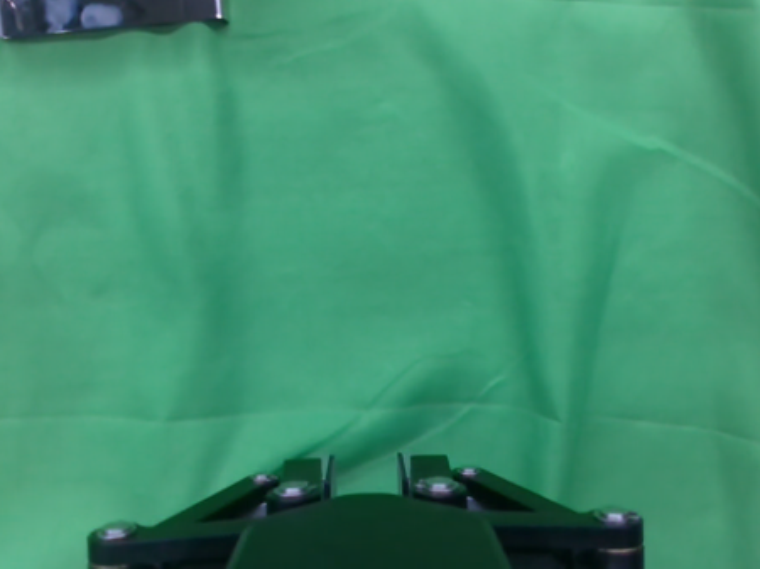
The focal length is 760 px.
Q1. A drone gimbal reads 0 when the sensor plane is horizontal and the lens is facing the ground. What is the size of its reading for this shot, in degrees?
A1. About 5°

